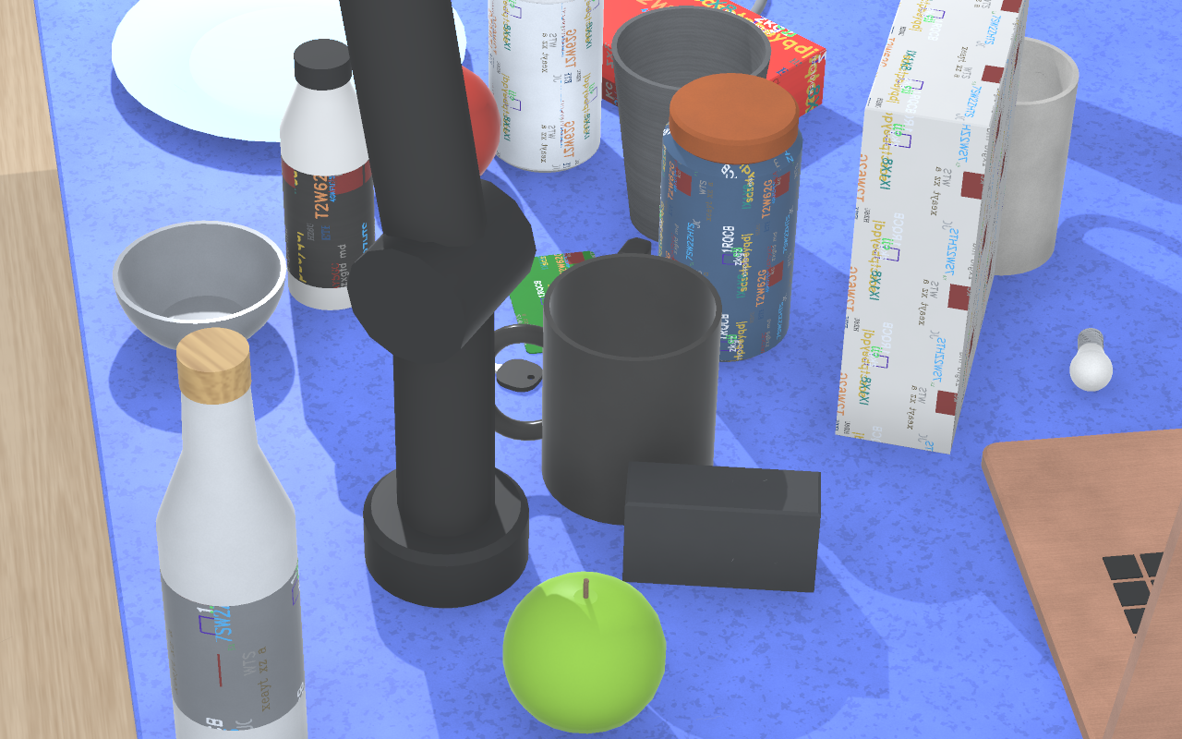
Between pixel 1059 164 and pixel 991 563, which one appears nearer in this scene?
pixel 991 563

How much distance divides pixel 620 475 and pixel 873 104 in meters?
0.221

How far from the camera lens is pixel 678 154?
1.524 m

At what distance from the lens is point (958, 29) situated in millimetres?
1478

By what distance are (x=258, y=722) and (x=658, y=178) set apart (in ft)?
1.512

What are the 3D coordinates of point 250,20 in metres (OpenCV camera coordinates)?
(-0.212, -0.217, 1.848)

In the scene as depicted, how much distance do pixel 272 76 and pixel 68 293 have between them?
107.0cm

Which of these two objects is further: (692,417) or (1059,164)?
(1059,164)

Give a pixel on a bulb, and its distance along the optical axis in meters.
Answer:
(1091, 362), 1.566 meters

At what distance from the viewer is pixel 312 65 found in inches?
60.66

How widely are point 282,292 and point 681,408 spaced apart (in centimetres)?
25.5

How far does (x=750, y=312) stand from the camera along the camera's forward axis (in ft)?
5.144

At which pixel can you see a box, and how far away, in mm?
(928, 217), 1449 mm

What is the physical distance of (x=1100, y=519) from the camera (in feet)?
4.857

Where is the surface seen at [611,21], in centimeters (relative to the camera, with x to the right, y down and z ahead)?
(1.3, -21.0, 178.7)

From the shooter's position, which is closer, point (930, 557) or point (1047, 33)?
point (930, 557)

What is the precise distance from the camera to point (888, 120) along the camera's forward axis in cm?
142.1

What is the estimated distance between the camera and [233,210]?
1.696 m

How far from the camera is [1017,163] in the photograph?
1.613 metres
